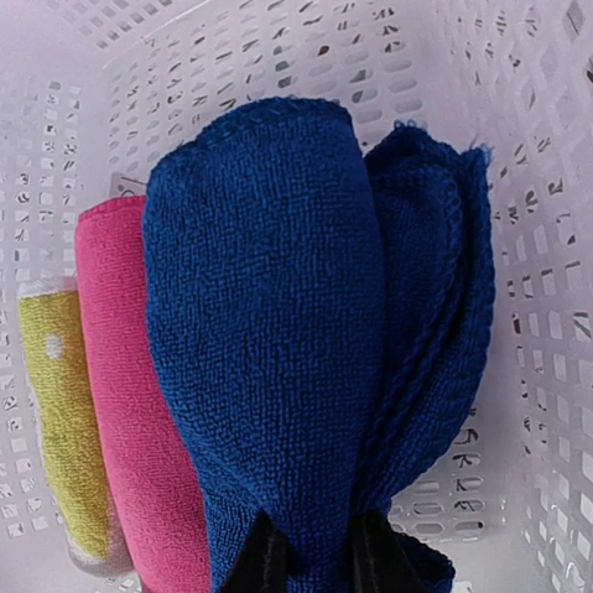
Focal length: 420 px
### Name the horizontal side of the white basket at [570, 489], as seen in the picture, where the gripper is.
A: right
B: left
B: left

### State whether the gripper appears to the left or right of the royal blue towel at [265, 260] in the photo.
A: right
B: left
A: right

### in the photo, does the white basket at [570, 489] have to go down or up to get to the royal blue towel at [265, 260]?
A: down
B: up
B: up

